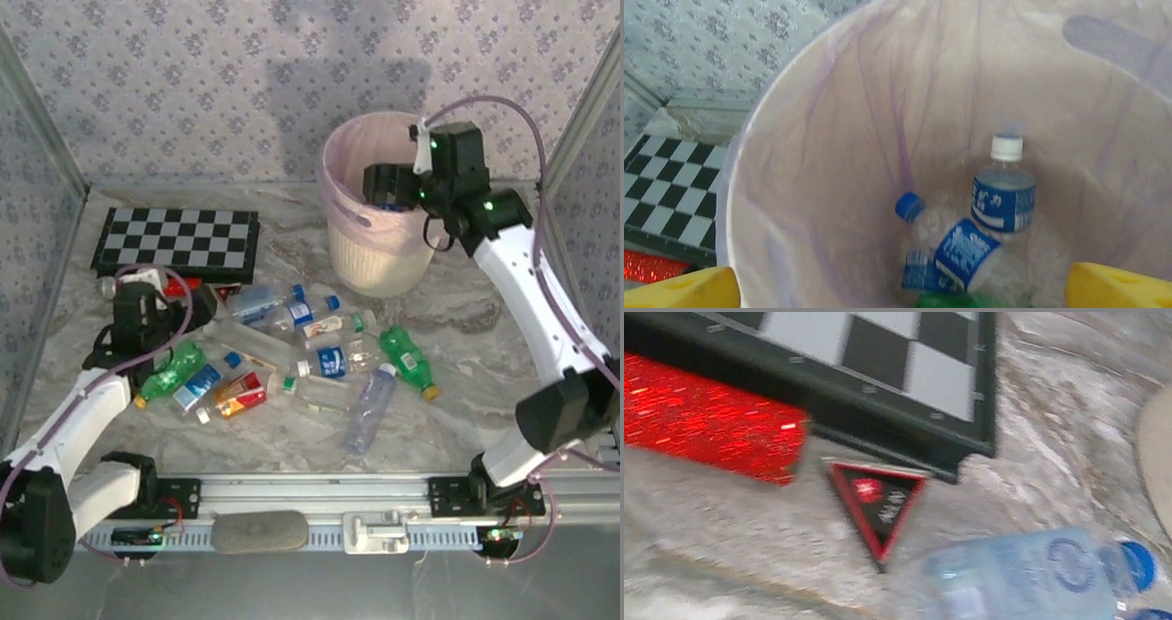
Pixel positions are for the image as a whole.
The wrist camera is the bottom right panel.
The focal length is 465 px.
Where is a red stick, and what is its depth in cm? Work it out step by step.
Pixel: (644, 411)
Opposite edges: (630, 444), (656, 364)
Size in the image = √((656 − 630)² + (444 − 364)²) = 84 px
Real size ≈ 3.6 cm
Depth = focal length × real size ÷ size in the image = 465 × 3.6 ÷ 84 = 19.9 cm
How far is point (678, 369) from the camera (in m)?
0.220
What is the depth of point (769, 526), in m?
0.230
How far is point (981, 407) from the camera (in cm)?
26.9
